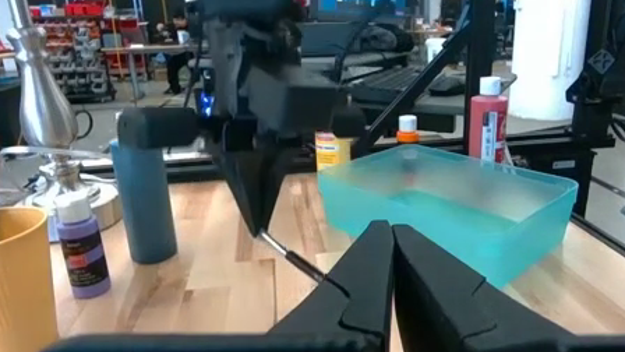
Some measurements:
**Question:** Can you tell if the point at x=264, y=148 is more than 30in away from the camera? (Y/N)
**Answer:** N.

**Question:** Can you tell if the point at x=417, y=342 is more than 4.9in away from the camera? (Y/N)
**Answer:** N.

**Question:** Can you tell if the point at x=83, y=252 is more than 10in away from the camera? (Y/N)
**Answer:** Y.

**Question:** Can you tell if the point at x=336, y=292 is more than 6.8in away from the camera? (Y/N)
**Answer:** N.

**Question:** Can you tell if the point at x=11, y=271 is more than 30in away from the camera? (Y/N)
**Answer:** N.

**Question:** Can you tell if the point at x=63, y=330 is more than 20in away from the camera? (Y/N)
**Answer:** N.

